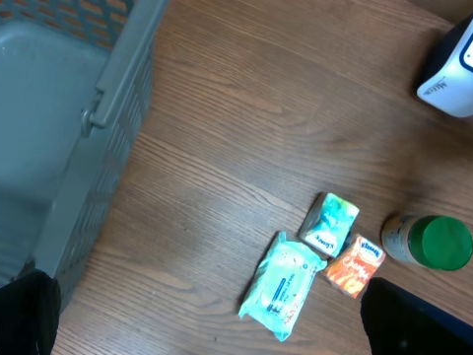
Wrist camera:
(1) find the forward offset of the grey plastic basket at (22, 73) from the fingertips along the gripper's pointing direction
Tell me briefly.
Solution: Approximately 14.6 in.
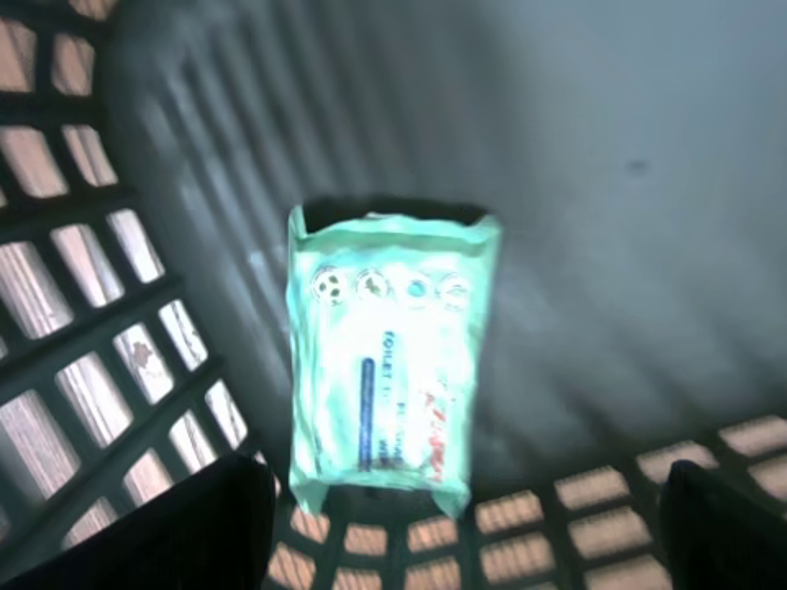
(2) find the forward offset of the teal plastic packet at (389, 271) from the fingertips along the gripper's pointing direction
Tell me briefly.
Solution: Approximately 4.4 in.
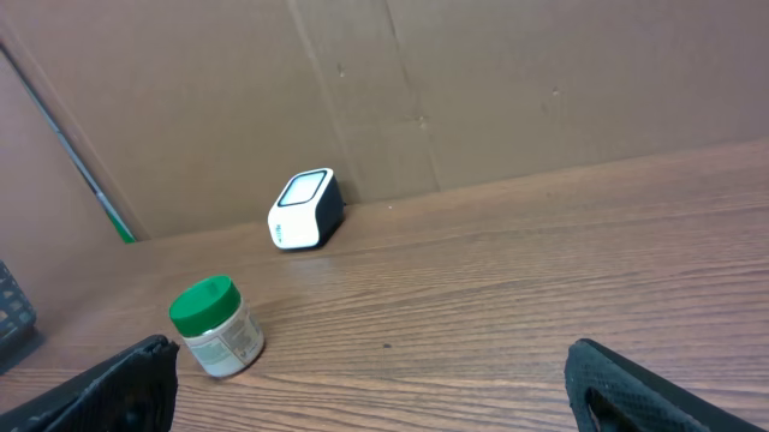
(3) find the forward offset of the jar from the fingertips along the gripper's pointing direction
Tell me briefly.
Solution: Approximately 8.7 in.
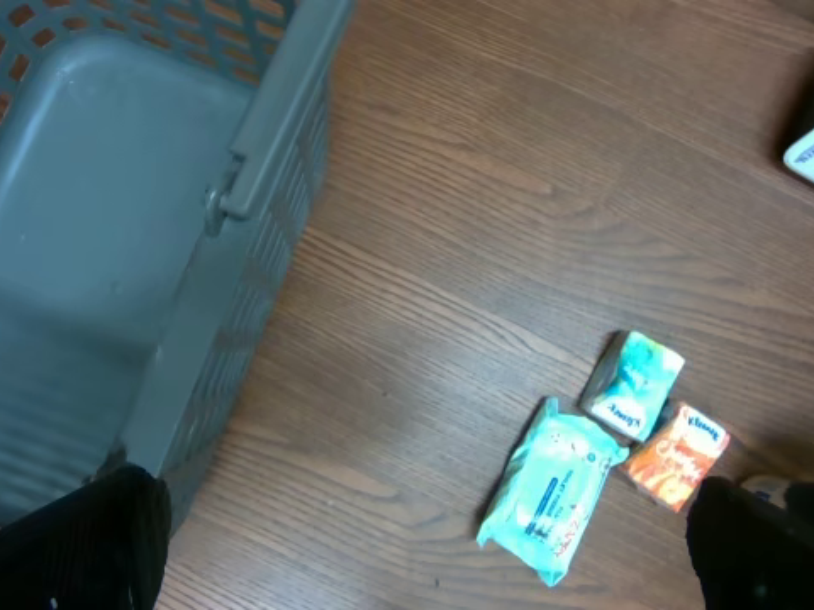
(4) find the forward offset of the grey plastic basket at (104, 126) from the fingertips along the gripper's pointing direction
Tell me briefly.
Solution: Approximately 14.6 in.
